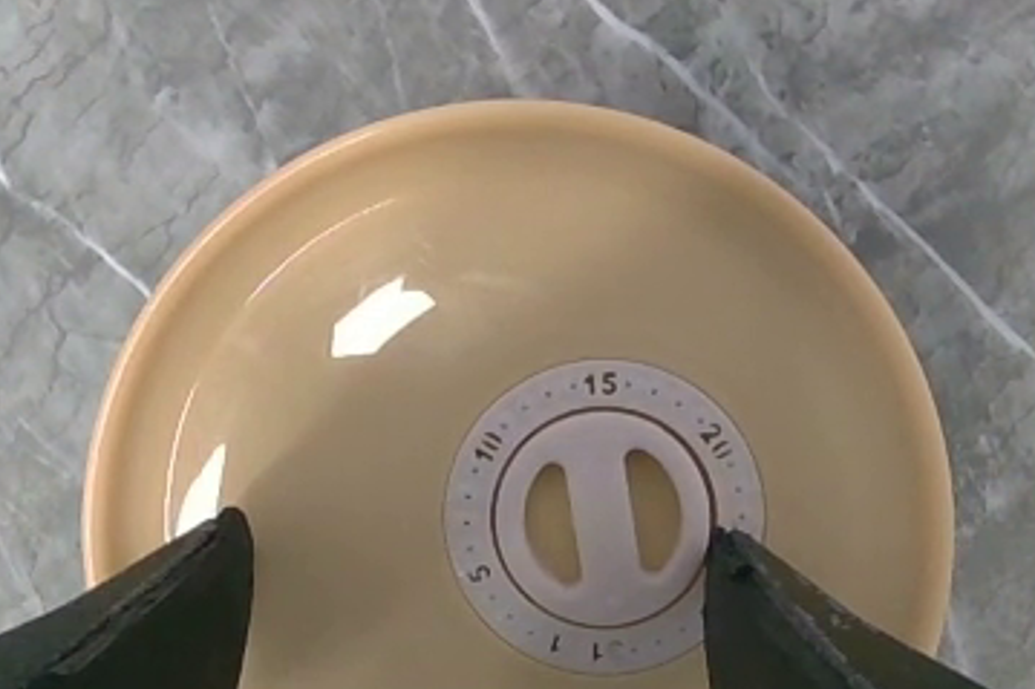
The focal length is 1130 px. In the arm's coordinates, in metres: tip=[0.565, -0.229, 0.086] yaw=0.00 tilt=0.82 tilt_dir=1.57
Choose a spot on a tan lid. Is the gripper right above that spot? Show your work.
Tan lid: pixel (503, 344)
Where the gripper would land: (476, 549)
Offset right in the picture ≈ 0.004 m
Offset up in the picture ≈ 0.027 m
Picture right, in the arm's axes = (cos(yaw), sin(yaw)) = (cos(0.00), sin(0.00)) = (1.000, 0.000)
Picture up, in the arm's axes = (-sin(yaw), cos(yaw)) = (0.000, 1.000)
Move = offset right · picture right + offset up · picture up = 0.004 · (1.000, 0.000) + 0.027 · (0.000, 1.000) = (0.004, 0.027) m
New position = tip + move = (0.565, -0.229) + (0.004, 0.027) = (0.569, -0.202) m
Distance to move = √(0.004² + 0.027²) = 0.027 m
Lined up (within 0.02 m)? 0.027 ≥ 0.02, so no
